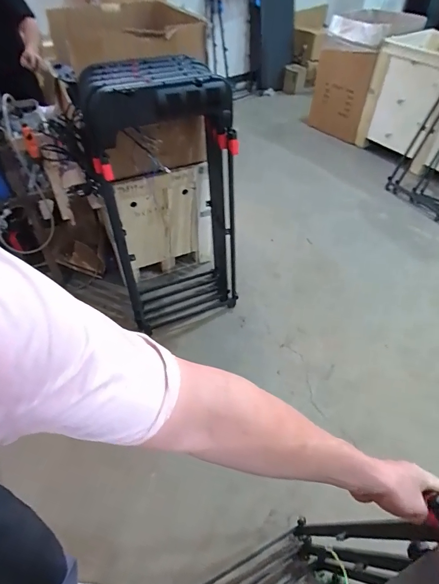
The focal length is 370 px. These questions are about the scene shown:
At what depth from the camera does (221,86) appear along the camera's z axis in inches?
48.08

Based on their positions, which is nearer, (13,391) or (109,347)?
(13,391)

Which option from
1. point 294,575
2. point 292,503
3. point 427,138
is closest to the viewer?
point 294,575

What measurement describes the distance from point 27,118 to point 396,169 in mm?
2301

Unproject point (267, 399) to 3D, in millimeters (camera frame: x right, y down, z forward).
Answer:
(55, 122, 414)

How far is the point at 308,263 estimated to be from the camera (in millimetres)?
1996

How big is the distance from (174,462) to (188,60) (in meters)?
1.46

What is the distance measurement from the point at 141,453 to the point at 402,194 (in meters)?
2.23

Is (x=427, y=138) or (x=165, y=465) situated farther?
(x=427, y=138)

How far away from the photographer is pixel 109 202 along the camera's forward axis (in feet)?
4.56

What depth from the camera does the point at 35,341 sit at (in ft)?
0.79

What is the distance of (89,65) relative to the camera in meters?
1.39

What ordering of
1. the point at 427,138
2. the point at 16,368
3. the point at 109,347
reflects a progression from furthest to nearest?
1. the point at 427,138
2. the point at 109,347
3. the point at 16,368

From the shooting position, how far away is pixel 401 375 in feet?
5.50

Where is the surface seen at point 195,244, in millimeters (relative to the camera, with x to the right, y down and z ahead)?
(-137, -267, 2065)

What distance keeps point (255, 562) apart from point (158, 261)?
4.368 feet

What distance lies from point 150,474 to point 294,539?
1.741 ft

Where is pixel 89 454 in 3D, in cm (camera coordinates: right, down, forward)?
(-47.5, 59.4, 133.5)

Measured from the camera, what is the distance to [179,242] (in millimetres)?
1994

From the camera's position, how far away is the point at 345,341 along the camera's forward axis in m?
1.81

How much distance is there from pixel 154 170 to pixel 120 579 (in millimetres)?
1507

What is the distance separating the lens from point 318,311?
1905 millimetres

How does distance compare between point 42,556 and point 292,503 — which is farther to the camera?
point 292,503
